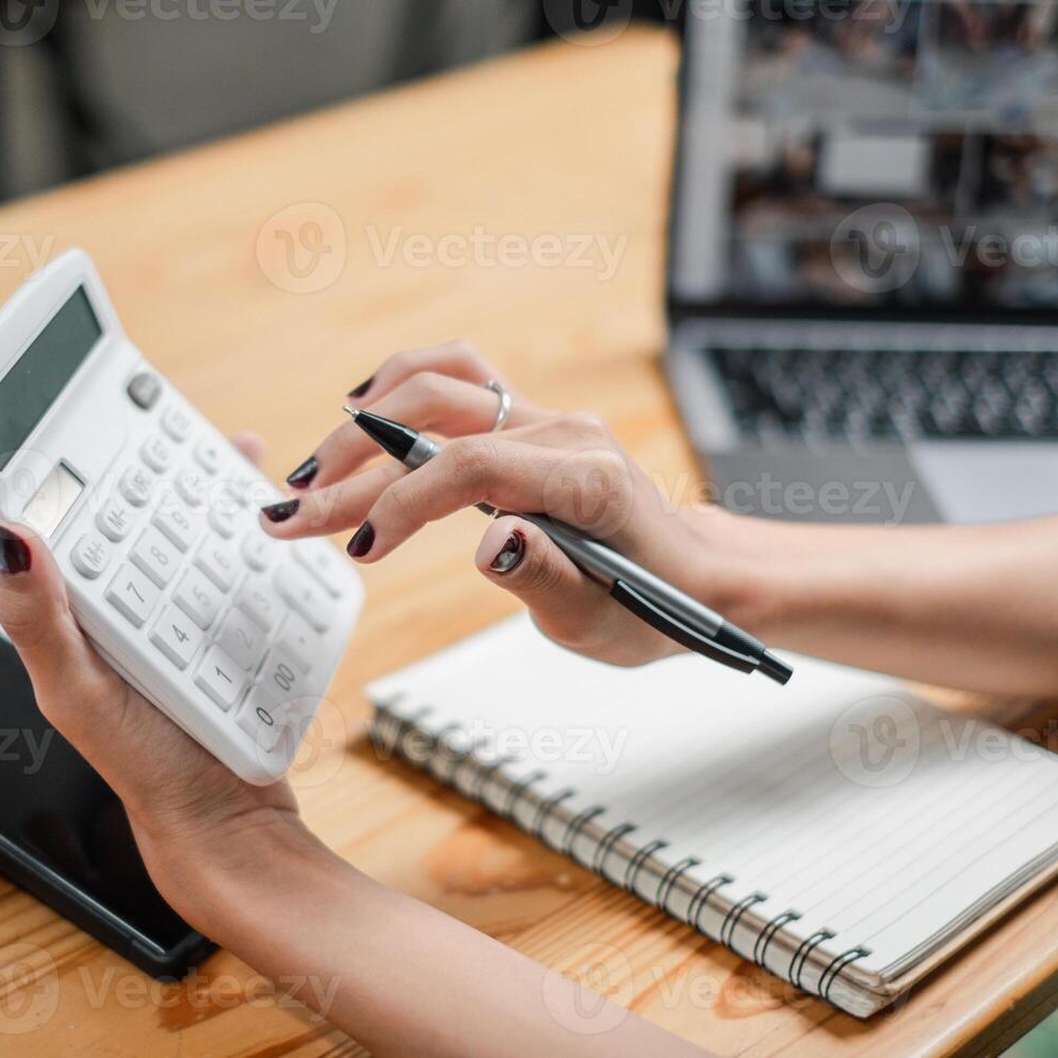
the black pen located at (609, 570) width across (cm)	0.9
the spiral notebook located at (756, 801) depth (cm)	57.3
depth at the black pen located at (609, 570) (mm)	559
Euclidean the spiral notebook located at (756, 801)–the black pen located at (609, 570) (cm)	7.5
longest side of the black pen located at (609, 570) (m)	0.135
